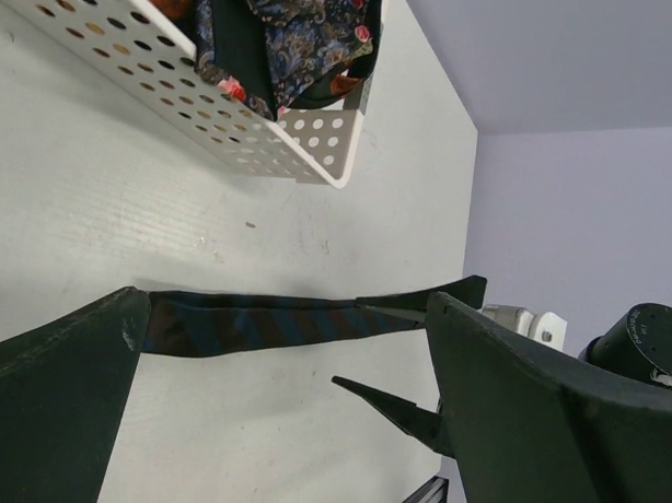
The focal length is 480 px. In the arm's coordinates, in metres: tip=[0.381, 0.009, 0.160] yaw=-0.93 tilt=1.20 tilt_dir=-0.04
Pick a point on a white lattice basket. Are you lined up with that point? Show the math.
White lattice basket: pixel (92, 11)
Where the gripper would land if lowered straight down: (26, 266)
Error right in the image ~ -0.001 m
Error up in the image ~ 0.108 m
Image right, in the arm's axes = (cos(yaw), sin(yaw)) = (cos(-0.93), sin(-0.93)) = (0.598, -0.802)
Image up, in the arm's axes = (-sin(yaw), cos(yaw)) = (0.802, 0.598)
Move = error right * image right + error up * image up = -0.001 * (0.598, -0.802) + 0.108 * (0.802, 0.598) = (0.086, 0.065) m
Goal = tip + move = (0.381, 0.009) + (0.086, 0.065) = (0.467, 0.074) m
Distance to move = sqrt(0.086**2 + 0.065**2) = 0.108 m
Lined up (within 0.02 m)? 0.108 >= 0.02, so no
